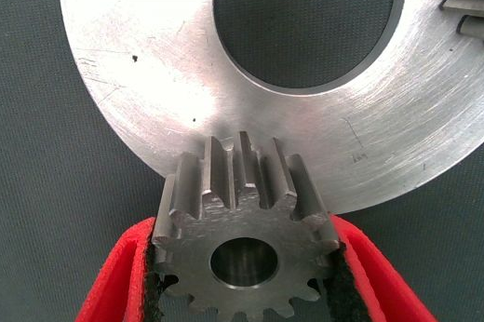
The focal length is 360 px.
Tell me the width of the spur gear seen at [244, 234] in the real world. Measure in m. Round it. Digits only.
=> 0.04
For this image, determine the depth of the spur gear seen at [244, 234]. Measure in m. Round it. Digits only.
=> 0.08
